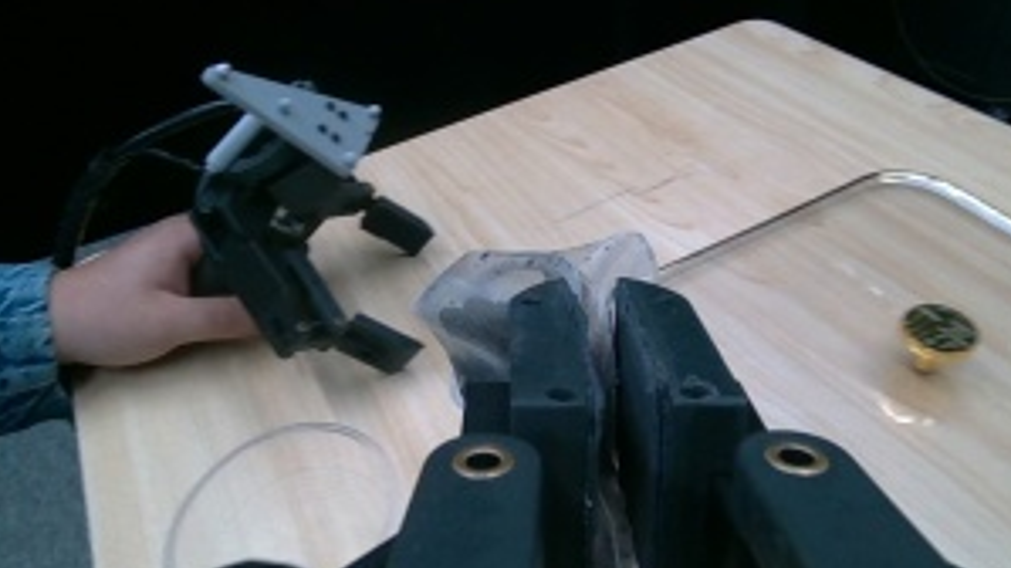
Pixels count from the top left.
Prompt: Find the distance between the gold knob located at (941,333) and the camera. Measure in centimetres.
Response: Its depth is about 33.4 cm.

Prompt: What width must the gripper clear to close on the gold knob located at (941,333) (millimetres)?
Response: I'd say 32 mm.

